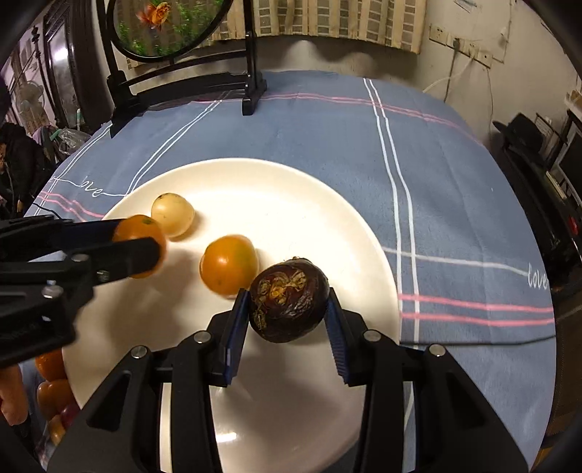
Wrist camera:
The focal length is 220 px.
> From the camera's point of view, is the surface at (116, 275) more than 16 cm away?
No
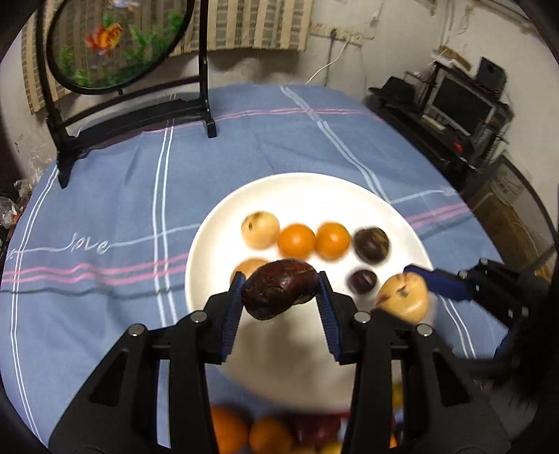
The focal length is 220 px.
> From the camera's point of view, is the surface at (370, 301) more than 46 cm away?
No
